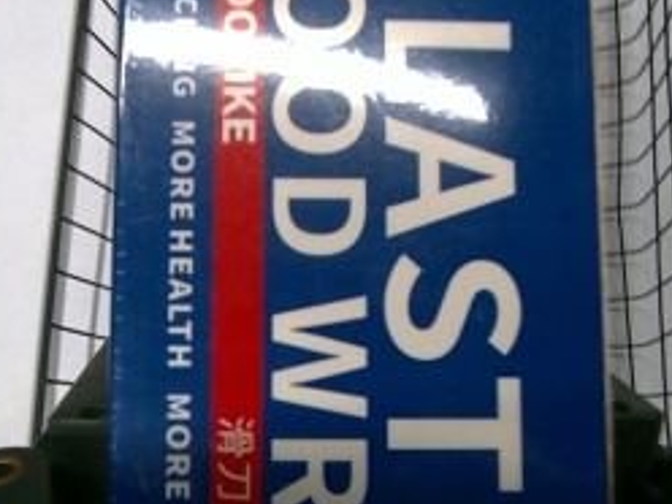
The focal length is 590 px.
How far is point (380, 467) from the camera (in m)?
0.055
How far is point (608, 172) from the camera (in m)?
0.172
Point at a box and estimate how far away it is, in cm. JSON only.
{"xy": [356, 261], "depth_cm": 5.6}
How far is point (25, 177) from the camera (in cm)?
24.6
